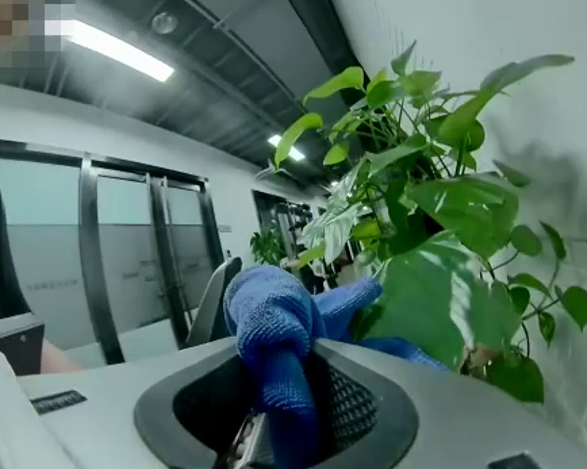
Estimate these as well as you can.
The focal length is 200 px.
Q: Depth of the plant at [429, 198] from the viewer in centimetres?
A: 25 cm
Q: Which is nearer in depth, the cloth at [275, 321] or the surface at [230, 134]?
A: the cloth at [275, 321]
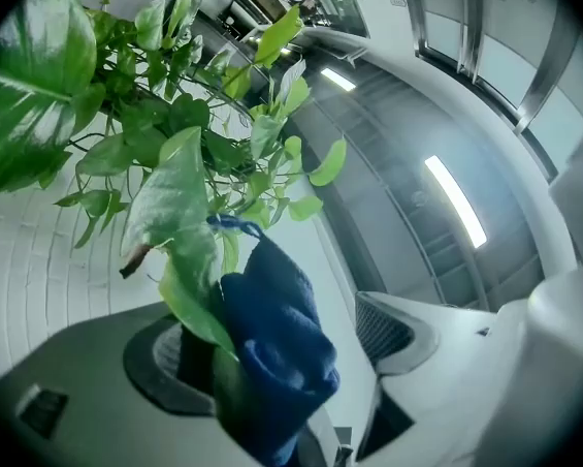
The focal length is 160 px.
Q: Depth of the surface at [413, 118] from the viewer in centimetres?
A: 183 cm
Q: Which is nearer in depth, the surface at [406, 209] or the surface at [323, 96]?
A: the surface at [406, 209]
